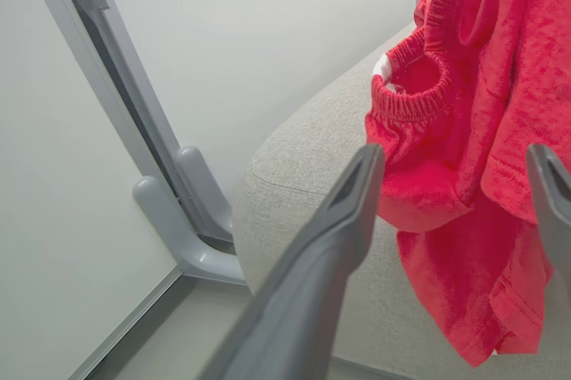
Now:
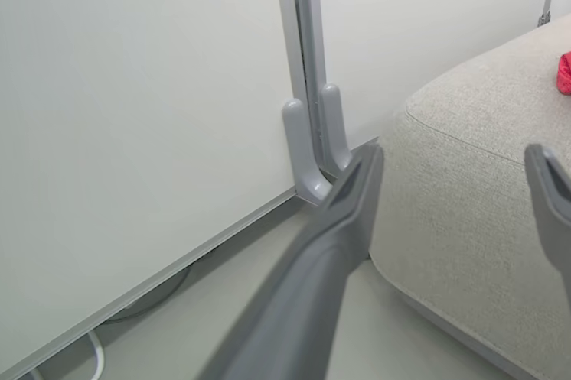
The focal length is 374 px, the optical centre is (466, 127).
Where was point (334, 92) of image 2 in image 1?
[193, 153]
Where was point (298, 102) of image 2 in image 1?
[149, 179]
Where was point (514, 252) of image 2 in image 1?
[384, 288]
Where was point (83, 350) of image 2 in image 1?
out of view
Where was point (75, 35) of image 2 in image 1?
out of view
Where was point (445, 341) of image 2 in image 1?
[374, 373]
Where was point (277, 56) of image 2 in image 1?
[105, 138]
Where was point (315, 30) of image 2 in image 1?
[145, 96]
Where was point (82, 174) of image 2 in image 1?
out of view
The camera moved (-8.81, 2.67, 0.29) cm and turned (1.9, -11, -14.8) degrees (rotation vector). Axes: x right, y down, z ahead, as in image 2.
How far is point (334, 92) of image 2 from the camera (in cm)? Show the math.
In image 1: (193, 153)
Lens distortion: too large to triangulate
Depth ≈ 66.9 cm
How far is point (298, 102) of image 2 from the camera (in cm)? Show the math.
In image 1: (149, 179)
Lens distortion: too large to triangulate
Depth ≈ 60.6 cm
